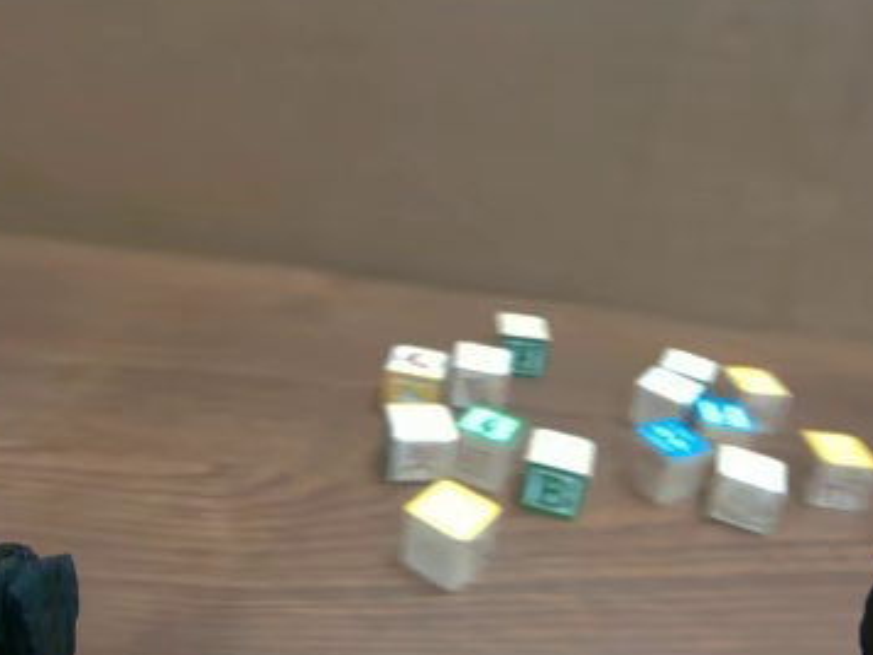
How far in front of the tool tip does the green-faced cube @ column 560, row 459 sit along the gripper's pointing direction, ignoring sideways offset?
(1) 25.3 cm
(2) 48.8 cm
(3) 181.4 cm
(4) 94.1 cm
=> 1
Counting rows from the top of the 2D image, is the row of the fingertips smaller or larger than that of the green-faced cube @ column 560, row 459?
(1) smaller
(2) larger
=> 2
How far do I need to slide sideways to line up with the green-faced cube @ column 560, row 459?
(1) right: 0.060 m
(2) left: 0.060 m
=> 1
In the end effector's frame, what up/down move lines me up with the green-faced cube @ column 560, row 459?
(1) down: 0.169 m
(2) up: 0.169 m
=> 1
